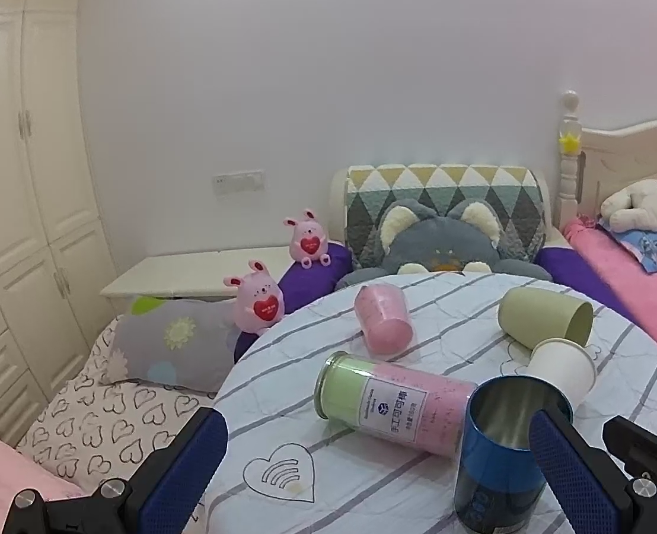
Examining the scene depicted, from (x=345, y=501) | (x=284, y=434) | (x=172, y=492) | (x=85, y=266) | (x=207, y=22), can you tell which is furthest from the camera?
(x=85, y=266)

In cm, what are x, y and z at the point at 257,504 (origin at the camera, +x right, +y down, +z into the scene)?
(-6.3, 18.6, 24.4)

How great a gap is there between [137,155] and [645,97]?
2.149 meters

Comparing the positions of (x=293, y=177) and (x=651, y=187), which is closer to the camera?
(x=651, y=187)

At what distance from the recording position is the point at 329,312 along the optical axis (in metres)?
0.513

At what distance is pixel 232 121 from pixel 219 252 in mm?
587

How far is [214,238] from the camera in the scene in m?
1.601

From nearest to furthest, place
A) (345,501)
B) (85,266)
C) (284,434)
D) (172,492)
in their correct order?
(172,492), (345,501), (284,434), (85,266)

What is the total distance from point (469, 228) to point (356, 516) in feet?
2.985

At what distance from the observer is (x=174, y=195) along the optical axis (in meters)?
1.554

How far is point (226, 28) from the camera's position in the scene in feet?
3.858

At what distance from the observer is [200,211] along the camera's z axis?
155.6 cm

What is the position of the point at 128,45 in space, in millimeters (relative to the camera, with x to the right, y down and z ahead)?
(-955, -1041, 1281)

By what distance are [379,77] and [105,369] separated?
1408 millimetres

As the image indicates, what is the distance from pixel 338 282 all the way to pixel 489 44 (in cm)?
95.1

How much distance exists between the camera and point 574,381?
24.8cm

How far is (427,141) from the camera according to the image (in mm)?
1202

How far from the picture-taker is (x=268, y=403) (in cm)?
35.6

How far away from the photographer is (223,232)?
62.03 inches

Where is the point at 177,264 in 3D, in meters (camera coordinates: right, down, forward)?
(-0.681, -0.021, 1.551)

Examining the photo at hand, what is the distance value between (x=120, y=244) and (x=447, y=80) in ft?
5.709

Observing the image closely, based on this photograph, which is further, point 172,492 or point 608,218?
point 608,218

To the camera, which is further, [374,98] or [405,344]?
[374,98]
